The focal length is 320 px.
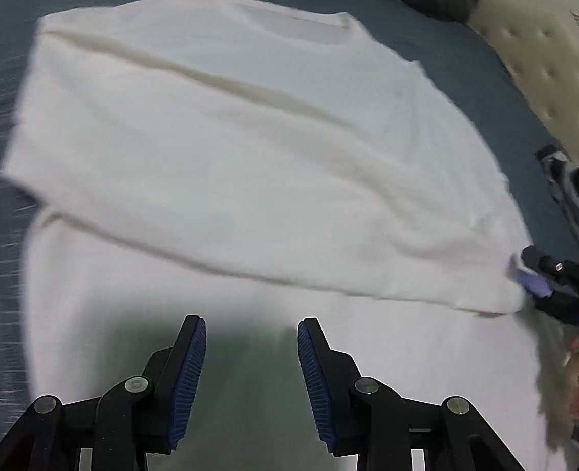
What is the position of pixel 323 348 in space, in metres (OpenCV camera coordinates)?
(0.012, 0.037, 0.101)

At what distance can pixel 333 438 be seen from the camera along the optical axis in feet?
0.226

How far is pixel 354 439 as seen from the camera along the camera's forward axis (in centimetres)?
6.7

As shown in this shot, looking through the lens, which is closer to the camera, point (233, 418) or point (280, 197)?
point (233, 418)

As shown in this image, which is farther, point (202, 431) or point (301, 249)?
point (301, 249)

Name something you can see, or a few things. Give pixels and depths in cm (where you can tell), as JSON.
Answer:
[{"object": "white T-shirt", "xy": [250, 158], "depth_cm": 18.2}, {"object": "cream padded headboard", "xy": [556, 61]}]

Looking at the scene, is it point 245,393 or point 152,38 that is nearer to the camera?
point 245,393

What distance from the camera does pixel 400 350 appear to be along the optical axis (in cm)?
16.7

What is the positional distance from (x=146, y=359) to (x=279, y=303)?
6.7cm

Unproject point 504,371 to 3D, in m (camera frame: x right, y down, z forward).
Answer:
(0.186, 0.111, 0.204)

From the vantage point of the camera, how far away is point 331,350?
100 mm

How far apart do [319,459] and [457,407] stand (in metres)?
0.084

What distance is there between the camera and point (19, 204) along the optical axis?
11.0 cm

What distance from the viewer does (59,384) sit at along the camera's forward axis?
9.1cm

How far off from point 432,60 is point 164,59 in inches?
20.88

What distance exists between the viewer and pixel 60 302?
0.104m

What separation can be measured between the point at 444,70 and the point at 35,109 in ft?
2.072

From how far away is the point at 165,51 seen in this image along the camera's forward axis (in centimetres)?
19.3
